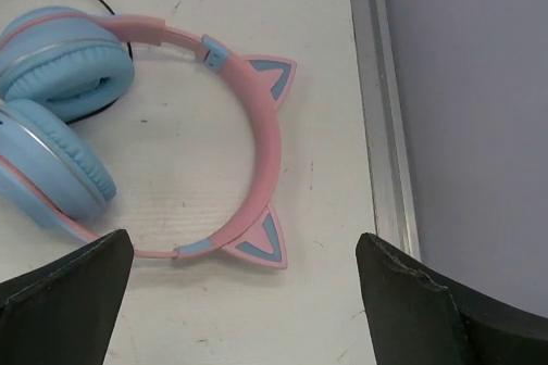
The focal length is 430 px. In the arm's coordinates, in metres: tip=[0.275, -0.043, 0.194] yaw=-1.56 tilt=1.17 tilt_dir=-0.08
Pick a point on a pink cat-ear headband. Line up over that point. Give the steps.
Pink cat-ear headband: at (61, 65)
Going straight down, the gripper lands at: (198, 280)
Error right in the image: about -0.095 m
Error up in the image: about 0.117 m
Image right, in the arm's axes = (cos(yaw), sin(yaw)) = (cos(-1.56), sin(-1.56)) = (0.011, -1.000)
Image up, in the arm's axes = (-sin(yaw), cos(yaw)) = (1.000, 0.011)
Move = error right * image right + error up * image up = -0.095 * (0.011, -1.000) + 0.117 * (1.000, 0.011) = (0.116, 0.096) m
New position = tip + move = (0.275, -0.043) + (0.116, 0.096) = (0.391, 0.053) m
Distance to move = sqrt(0.116^2 + 0.096^2) = 0.151 m
Lined up before the move (within 0.02 m)? 0.151 >= 0.02, so no
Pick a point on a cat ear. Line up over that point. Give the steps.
Cat ear: at (259, 244)
Going straight down, the gripper lands at: (198, 280)
Error right in the image: about 0.039 m
Error up in the image: about 0.025 m
Image right, in the arm's axes = (cos(yaw), sin(yaw)) = (cos(-1.56), sin(-1.56)) = (0.011, -1.000)
Image up, in the arm's axes = (-sin(yaw), cos(yaw)) = (1.000, 0.011)
Move = error right * image right + error up * image up = 0.039 * (0.011, -1.000) + 0.025 * (1.000, 0.011) = (0.025, -0.039) m
New position = tip + move = (0.275, -0.043) + (0.025, -0.039) = (0.300, -0.082) m
Distance to move = sqrt(0.025^2 + (-0.039)^2) = 0.046 m
Lined up before the move (within 0.02 m)? 0.046 >= 0.02, so no
